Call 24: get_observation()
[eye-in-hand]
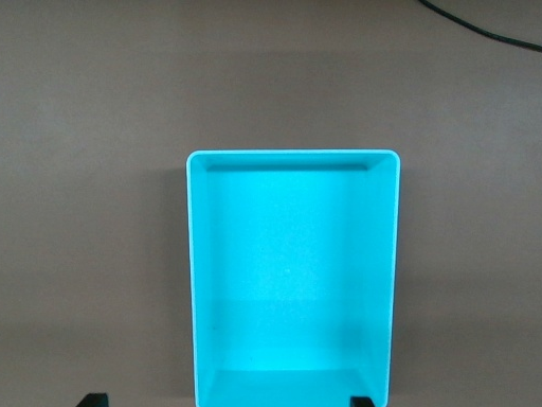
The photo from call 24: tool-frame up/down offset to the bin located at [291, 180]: 11.5cm up
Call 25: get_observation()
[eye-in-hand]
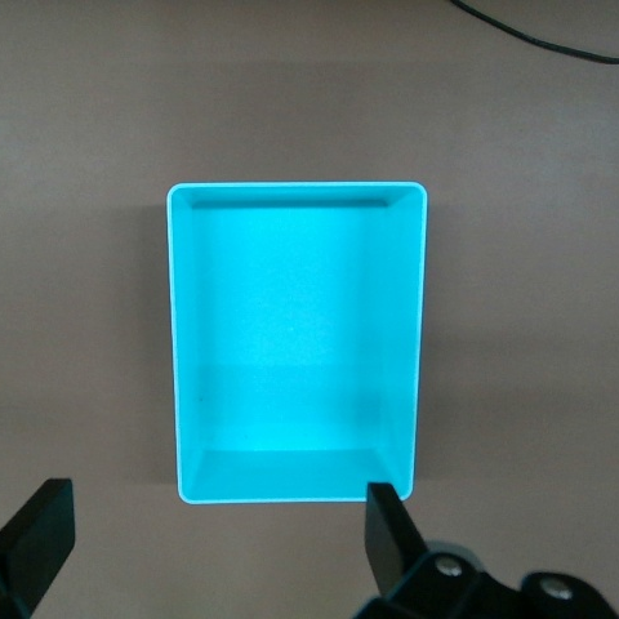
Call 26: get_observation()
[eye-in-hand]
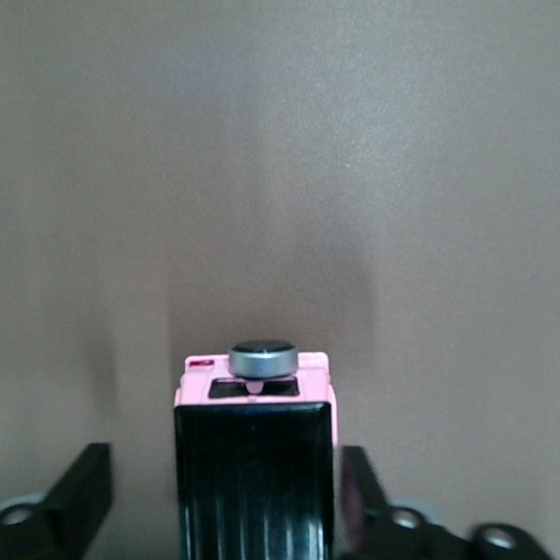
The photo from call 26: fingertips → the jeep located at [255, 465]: 4.3cm
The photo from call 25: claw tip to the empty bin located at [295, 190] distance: 37.9cm
